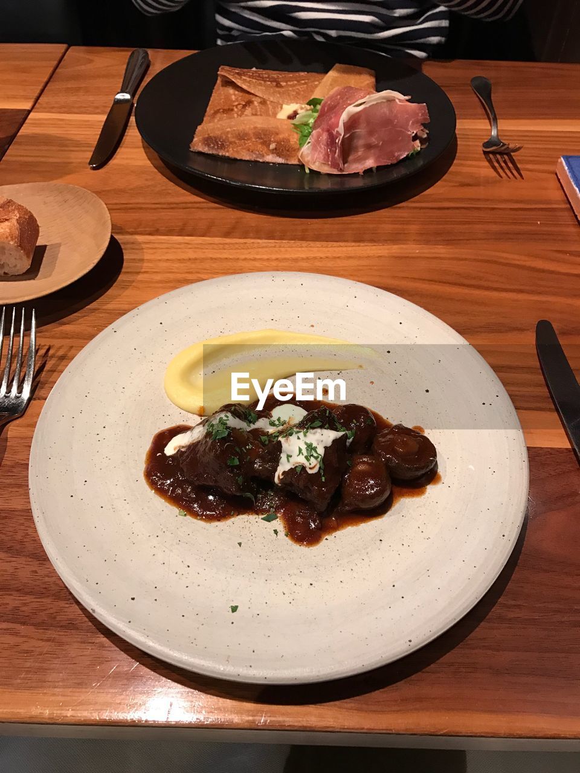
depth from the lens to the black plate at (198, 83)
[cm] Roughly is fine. 73 centimetres.
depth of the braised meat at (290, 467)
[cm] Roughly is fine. 46 centimetres.
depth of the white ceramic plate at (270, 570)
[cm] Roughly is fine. 44 centimetres.
